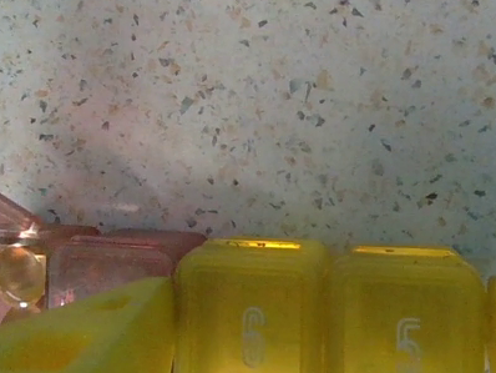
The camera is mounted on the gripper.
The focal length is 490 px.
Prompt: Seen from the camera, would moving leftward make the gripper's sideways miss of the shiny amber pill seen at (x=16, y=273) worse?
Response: no

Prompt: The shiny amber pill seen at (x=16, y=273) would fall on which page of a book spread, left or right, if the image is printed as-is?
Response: left

